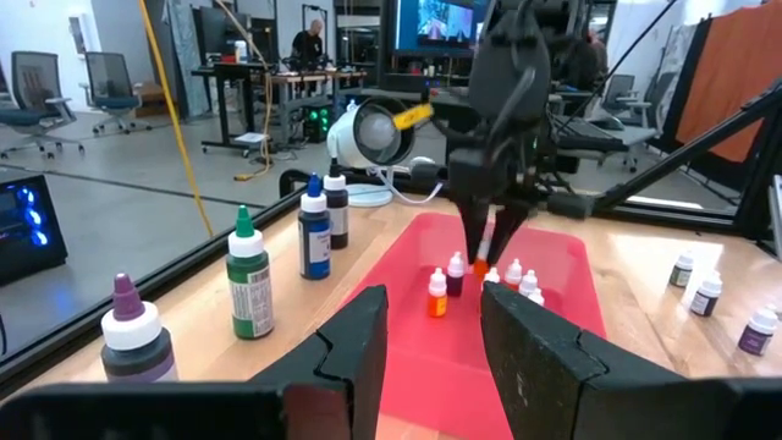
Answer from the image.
**Question:** To tow the green-capped bottle at (248, 256) farther from the small food coloring bottle at (438, 298), which way should the robot drag it, left or right?
A: left B: right
**Answer:** A: left

**Question:** Starting at the green-capped bottle at (248, 256) in the picture, which horizontal direction leads toward the small food coloring bottle at (438, 298), left or right?
A: left B: right
**Answer:** B: right

